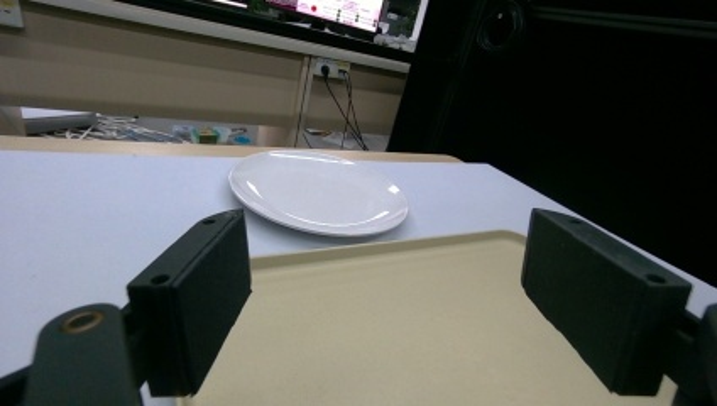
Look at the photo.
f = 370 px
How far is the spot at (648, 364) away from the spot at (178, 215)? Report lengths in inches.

13.2 inches.

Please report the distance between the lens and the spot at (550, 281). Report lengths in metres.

0.091 metres.

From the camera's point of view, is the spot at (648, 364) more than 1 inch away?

Yes.

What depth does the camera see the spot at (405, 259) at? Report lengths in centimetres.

35.0 centimetres.

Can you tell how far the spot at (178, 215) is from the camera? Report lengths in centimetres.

32.7 centimetres.

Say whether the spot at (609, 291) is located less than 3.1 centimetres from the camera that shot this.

No.

